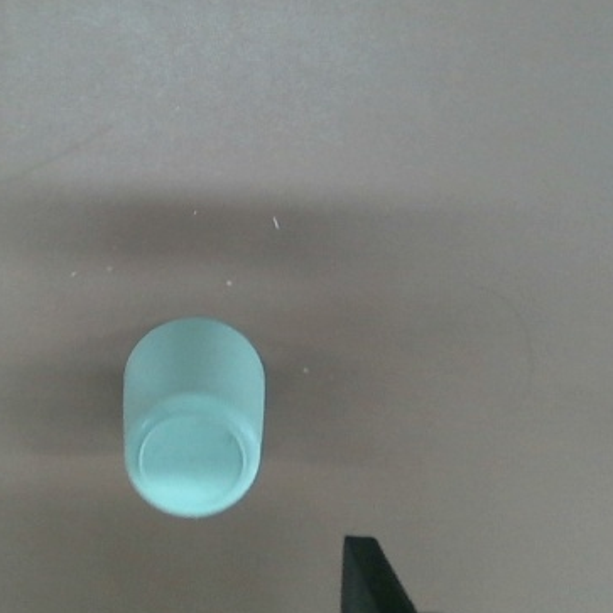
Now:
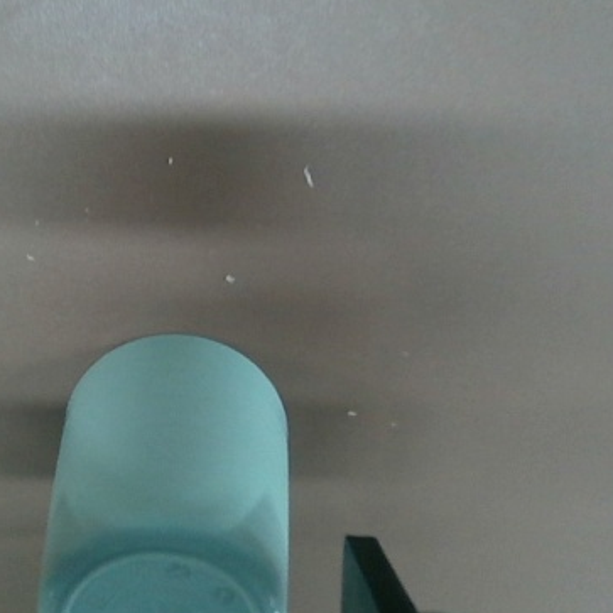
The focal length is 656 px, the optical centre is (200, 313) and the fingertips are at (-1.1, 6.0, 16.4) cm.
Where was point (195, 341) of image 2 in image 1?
[207, 322]
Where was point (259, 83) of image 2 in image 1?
[247, 169]
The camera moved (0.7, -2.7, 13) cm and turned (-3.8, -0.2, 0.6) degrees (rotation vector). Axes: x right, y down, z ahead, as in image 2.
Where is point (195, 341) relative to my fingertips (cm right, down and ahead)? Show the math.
Match in image 1: (207, 322)
Lens distortion: small
With the camera's turn undone = (207, 322) rotated by (3.8, 0.2, -0.6) degrees = (209, 278)
Parallax in y = 278 - 341 = -63 px
Pixels from centre = 278 - 313 = -35 px
Depth = (focal length × move down - pixels from centre × move ahead) / parallax = (656 × (-2.7) - (-35) × 13) / (-63) = (-1771.2 - (-455)) / (-63) = -1316.2 / (-63) = 20.9 cm
Right of the camera = (x - centre x) × depth / focal length = (195 - 200) × 20.9 / 656 = -0.2 cm
Down from the camera = (y - centre y) × depth / focal length = (341 - 313) × 20.9 / 656 = 0.9 cm
From the fingertips = (right, down, depth) - fingertips = (-0.2, 0.9, 20.9) - (-1.1, 6.0, 16.4) = (0.9, -5.1, 4.5) cm
Between the fingers? no
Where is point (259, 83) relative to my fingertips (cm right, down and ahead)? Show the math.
Match in image 1: (247, 169)
Lens distortion: small
With the camera's turn undone = (247, 169) rotated by (3.8, 0.2, -0.6) degrees = (248, 122)
Parallax in y = 122 - 83 = 39 px
Pixels from centre = 122 - 313 = -191 px
Depth = (focal length × move down - pixels from centre × move ahead) / parallax = (656 × (-2.7) - (-191) × 13) / 39 = (-1771.2 - (-2483)) / 39 = 711.8 / 39 = 18.3 cm
Right of the camera = (x - centre x) × depth / focal length = (259 - 200) × 18.3 / 656 = 1.6 cm
Down from the camera = (y - centre y) × depth / focal length = (83 - 313) × 18.3 / 656 = -6.4 cm
From the fingertips = (right, down, depth) - fingertips = (1.6, -6.4, 18.3) - (-1.1, 6.0, 16.4) = (2.7, -12.4, 1.9) cm
Between the fingers? no
